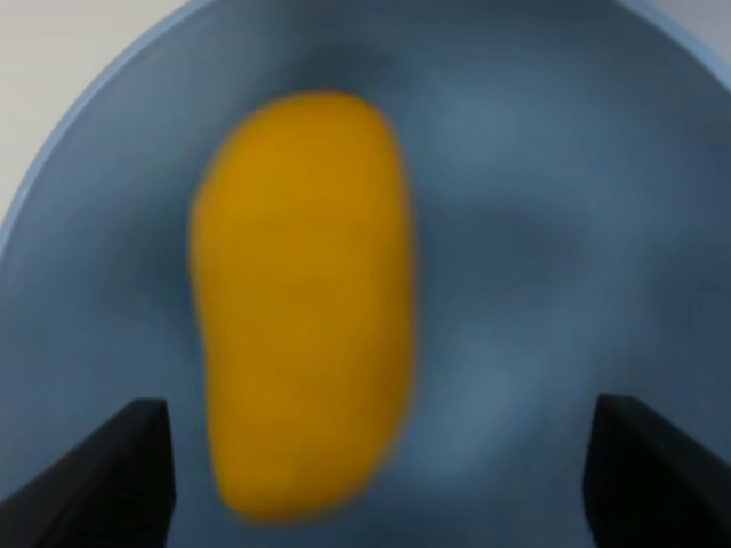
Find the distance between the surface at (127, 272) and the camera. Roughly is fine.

It's roughly 22 cm from the lens.

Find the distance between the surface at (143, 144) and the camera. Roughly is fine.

It's roughly 21 cm from the lens.

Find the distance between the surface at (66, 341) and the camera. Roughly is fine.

It's roughly 21 cm from the lens.

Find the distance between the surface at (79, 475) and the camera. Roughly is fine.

It's roughly 9 cm from the lens.

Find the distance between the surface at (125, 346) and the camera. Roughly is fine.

It's roughly 22 cm from the lens.

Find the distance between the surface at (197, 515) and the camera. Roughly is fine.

It's roughly 22 cm from the lens.

